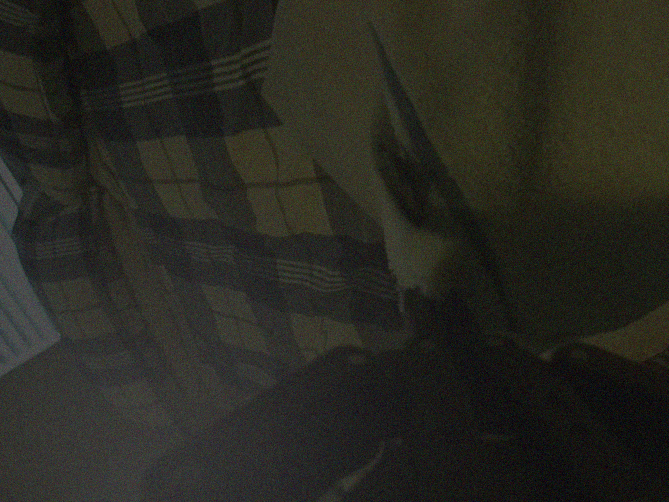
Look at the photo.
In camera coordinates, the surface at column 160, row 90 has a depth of 0.80 m.
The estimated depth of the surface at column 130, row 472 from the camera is 2.07 m.
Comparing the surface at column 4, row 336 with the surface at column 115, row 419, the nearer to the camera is the surface at column 4, row 336.
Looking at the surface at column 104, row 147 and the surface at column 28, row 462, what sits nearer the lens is the surface at column 104, row 147.
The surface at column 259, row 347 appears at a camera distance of 1.06 m.
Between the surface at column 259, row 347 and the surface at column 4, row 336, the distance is 1.24 m.
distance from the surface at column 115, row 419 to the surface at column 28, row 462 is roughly 0.33 m
